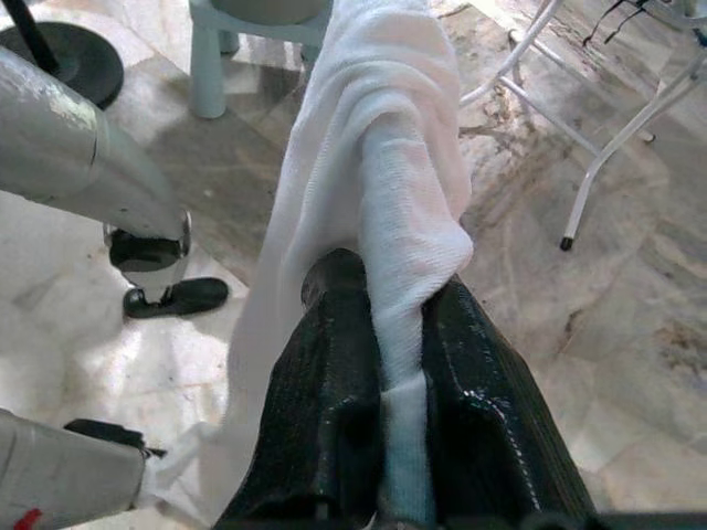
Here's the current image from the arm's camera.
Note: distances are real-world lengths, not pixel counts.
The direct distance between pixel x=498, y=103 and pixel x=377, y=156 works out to one hundred thirty-five centimetres.
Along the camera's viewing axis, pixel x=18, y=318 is eighty-two centimetres out.
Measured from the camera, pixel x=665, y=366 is one hundred three centimetres away.
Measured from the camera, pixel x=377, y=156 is eight centimetres away.
